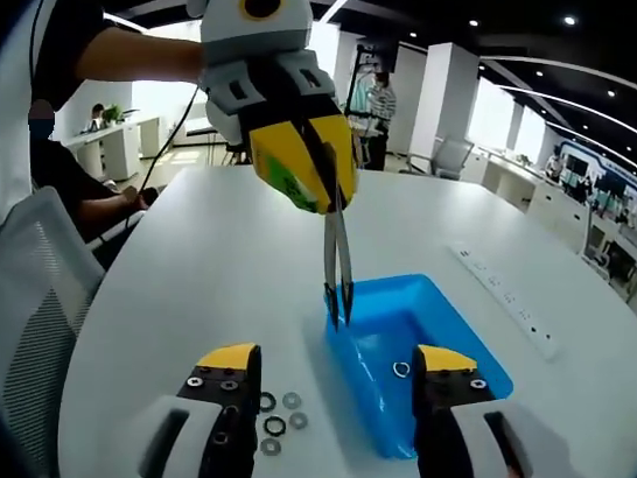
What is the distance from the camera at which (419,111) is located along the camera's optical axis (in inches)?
145.46

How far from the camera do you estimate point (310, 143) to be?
0.369 feet

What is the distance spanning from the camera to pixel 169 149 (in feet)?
12.24

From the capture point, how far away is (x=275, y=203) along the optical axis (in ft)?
1.62

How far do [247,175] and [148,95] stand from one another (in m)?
4.43

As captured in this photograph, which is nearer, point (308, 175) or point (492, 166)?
point (308, 175)

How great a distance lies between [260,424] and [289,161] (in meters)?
0.19

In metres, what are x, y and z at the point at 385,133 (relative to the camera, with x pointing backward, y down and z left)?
(-2.349, -1.111, -0.688)

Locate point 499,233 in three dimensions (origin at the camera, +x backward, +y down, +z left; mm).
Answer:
(-509, -13, -464)

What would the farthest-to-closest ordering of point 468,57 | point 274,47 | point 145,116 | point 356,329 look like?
point 145,116 → point 468,57 → point 356,329 → point 274,47

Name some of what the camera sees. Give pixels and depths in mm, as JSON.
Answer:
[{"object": "lone washer", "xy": [400, 368], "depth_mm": 205}]

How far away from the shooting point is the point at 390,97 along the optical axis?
6.380 ft

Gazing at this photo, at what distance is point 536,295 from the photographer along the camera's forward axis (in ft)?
1.01

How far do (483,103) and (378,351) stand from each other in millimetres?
5452

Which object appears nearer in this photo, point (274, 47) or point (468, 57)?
point (274, 47)

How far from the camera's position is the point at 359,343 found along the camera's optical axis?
23.1 cm

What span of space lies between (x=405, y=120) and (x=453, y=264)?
448.5 centimetres

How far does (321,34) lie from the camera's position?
3.12m
